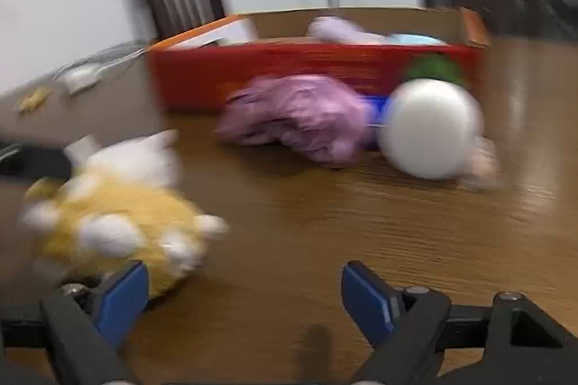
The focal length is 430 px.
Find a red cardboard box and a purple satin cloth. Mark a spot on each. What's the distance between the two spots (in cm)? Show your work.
Red cardboard box: at (201, 66), depth ~ 41.2 cm
Purple satin cloth: at (315, 115), depth ~ 27.6 cm
Difference across the image ~ 11.2 cm
Depth difference = 41.2 - 27.6 = 13.6 cm
Distance = sqrt(difference across the image**2 + depth difference**2) = sqrt(11.2**2 + 13.6**2) = 17.6 cm
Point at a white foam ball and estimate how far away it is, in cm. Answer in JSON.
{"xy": [433, 120], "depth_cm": 24.3}
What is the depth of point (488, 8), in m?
1.191
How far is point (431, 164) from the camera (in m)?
0.255
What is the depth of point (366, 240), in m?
0.222
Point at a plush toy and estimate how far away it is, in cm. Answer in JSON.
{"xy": [118, 213], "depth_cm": 18.9}
